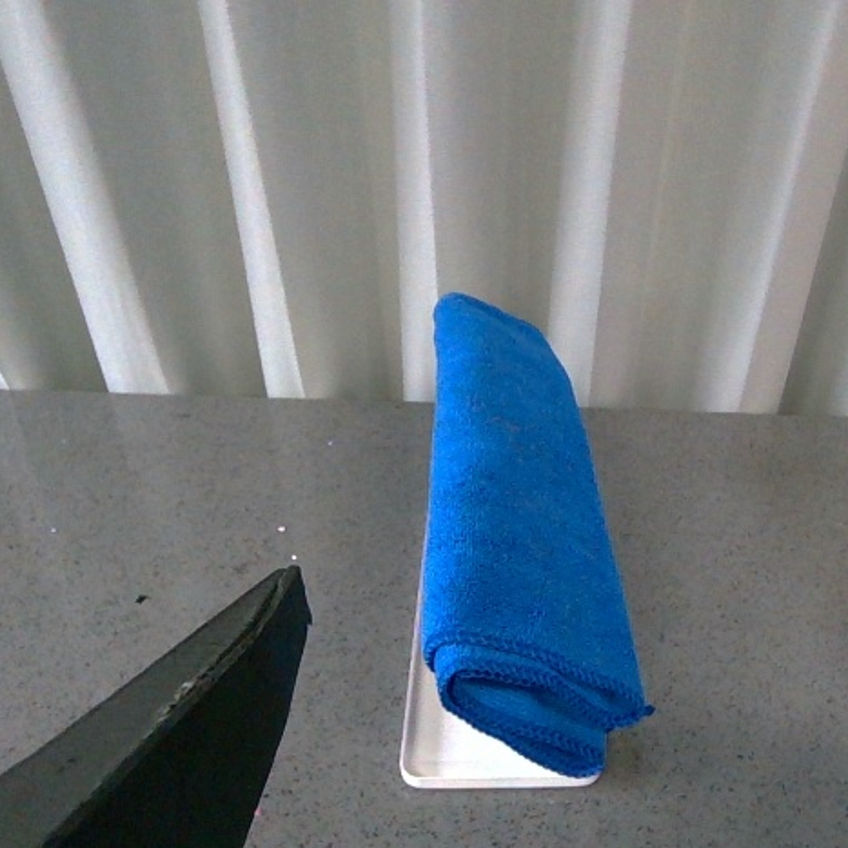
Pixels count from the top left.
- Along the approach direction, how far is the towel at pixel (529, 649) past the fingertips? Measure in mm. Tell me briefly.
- About 117 mm.
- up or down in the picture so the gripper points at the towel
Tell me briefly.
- Nudge it down.
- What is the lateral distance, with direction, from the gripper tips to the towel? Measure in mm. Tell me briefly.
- From here, 6 mm left.
